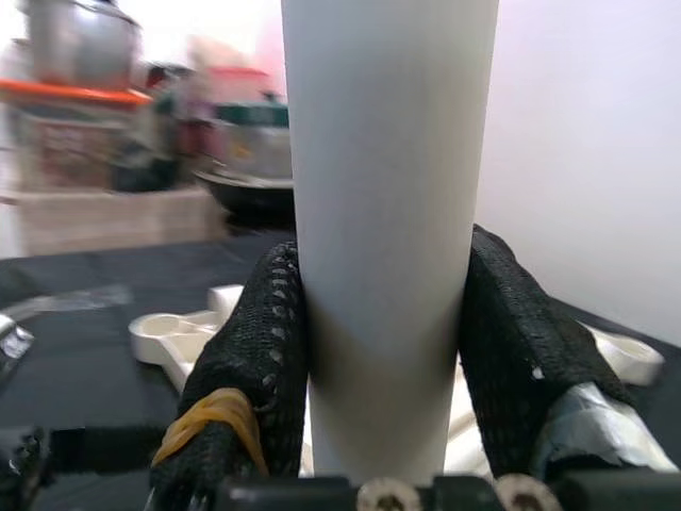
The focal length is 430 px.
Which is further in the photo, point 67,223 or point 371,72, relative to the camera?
point 67,223

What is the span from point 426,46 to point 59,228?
1082 mm

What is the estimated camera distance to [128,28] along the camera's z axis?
92.9 cm

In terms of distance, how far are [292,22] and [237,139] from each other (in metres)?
0.98

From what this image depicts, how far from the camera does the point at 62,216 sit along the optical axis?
3.080ft

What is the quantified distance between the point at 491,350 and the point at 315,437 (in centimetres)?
4.8

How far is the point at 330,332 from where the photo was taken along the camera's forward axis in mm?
78

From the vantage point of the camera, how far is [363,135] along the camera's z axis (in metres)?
0.06

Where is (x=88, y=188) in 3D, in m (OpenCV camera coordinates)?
(-0.565, -0.141, 0.962)

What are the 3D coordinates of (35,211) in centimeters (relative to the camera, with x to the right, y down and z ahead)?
(-64.7, -8.5, 90.8)

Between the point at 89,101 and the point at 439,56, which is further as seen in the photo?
the point at 89,101

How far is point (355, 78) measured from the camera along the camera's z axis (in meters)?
0.06

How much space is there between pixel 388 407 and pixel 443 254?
32mm

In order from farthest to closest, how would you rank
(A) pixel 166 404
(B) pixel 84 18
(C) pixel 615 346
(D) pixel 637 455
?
(B) pixel 84 18 → (C) pixel 615 346 → (A) pixel 166 404 → (D) pixel 637 455

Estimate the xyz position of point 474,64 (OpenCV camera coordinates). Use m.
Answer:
(0.020, -0.028, 0.063)

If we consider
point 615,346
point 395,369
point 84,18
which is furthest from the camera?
point 84,18

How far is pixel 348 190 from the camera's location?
67 millimetres

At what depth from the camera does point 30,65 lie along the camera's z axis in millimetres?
861

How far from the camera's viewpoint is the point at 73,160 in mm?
934

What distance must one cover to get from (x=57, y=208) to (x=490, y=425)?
42.52 inches

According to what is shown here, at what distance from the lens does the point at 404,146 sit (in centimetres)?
6.3
